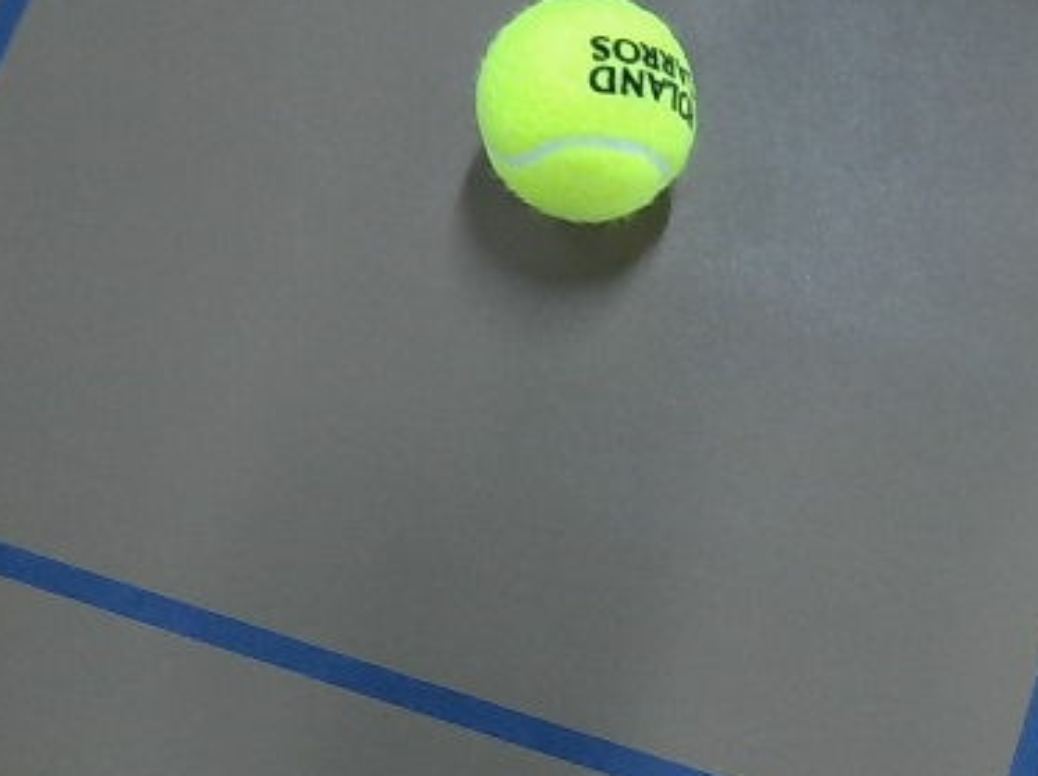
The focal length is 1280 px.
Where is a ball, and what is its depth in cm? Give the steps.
Position in the image: (583, 87)
Opposite edges: (477, 105), (697, 105)
Span in the image = 697 - 477 = 220 px
Real span: about 6.6 cm
Depth = focal length * real span / span in the image = 1280 * 6.6 / 220 = 38.4 cm
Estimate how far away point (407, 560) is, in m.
0.411
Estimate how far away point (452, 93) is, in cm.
43.4
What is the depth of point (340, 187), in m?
0.428
